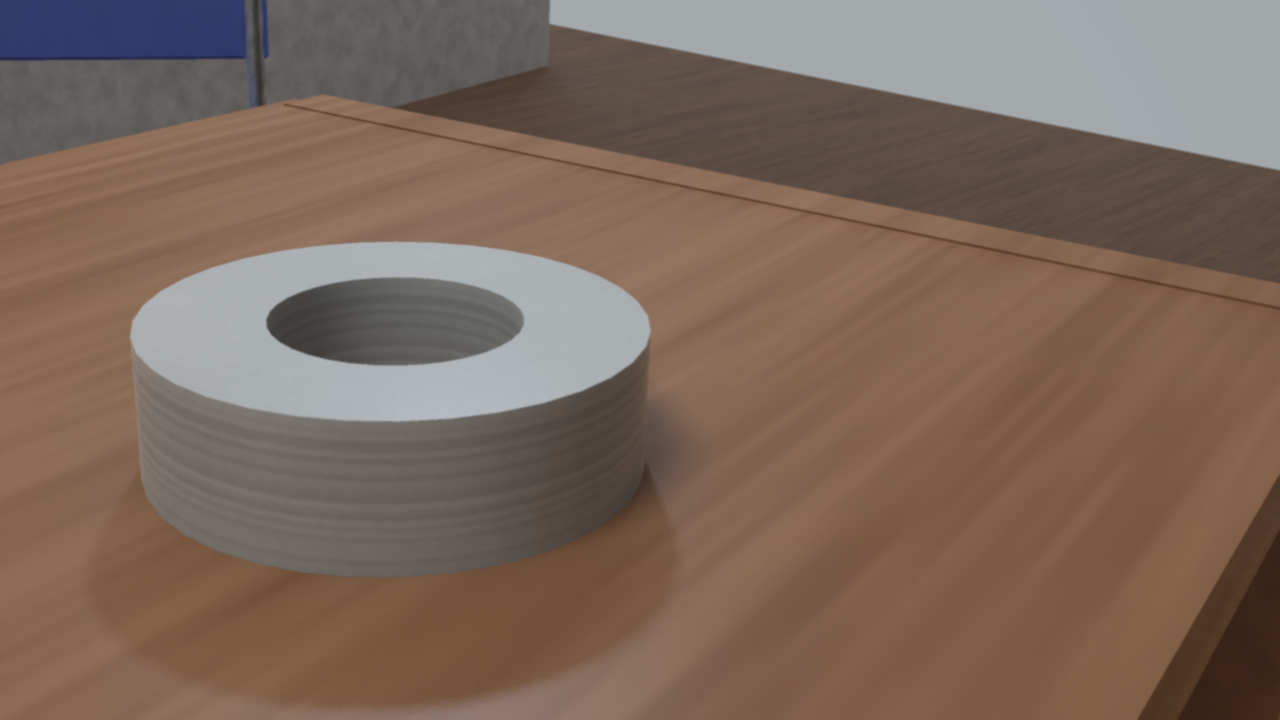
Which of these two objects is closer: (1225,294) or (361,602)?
(361,602)

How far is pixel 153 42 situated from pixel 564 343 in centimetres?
217.1

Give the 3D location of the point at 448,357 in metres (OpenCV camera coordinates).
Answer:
(-0.026, 0.000, 0.215)

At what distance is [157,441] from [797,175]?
405.2cm

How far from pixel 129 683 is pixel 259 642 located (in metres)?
0.014

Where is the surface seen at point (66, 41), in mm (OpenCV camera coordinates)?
(-795, -441, 2175)

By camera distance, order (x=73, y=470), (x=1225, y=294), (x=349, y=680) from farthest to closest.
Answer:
(x=1225, y=294)
(x=73, y=470)
(x=349, y=680)

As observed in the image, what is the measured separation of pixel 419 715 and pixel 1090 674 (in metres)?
0.069

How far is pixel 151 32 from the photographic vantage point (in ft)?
7.220

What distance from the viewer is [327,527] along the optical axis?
0.172 metres

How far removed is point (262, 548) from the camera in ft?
0.575

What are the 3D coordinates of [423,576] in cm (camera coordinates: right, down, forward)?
(-2.4, 2.4, 17.5)

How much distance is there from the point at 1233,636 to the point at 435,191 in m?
0.179

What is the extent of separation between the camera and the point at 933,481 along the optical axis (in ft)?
0.670

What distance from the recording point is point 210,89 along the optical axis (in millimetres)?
4034

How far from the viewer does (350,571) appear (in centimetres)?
17.4

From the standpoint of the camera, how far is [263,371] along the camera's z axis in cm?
17.9

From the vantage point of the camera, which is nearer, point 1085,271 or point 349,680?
point 349,680

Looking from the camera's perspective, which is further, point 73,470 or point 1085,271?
point 1085,271

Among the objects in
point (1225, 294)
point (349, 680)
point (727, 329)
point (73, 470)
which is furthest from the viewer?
point (1225, 294)

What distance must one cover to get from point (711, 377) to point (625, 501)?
0.045m

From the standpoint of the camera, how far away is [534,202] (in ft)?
1.041

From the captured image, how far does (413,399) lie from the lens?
0.173 meters
